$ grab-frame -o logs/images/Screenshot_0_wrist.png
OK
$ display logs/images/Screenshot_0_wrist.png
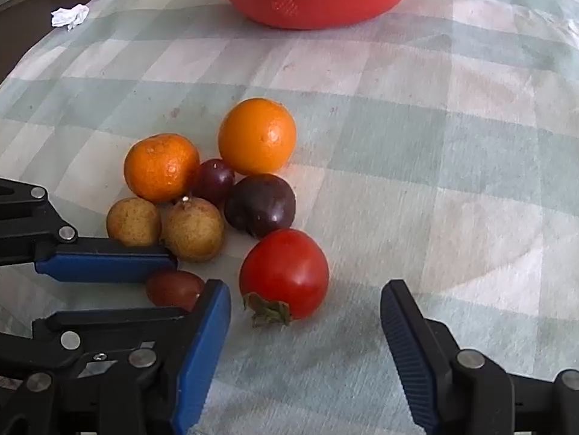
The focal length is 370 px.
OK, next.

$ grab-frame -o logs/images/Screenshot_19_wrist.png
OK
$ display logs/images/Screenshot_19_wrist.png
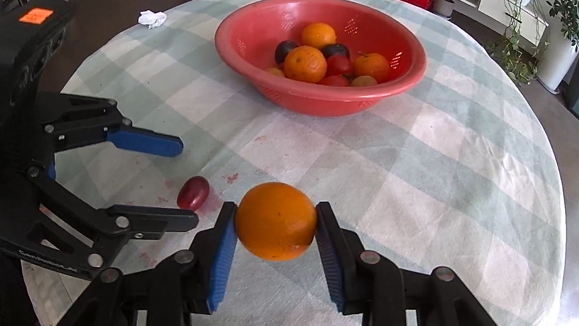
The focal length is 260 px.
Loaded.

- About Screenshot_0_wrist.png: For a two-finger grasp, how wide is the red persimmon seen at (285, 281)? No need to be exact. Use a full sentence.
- A gripper closing on the red persimmon seen at (285, 281) needs an opening of about 3 cm.
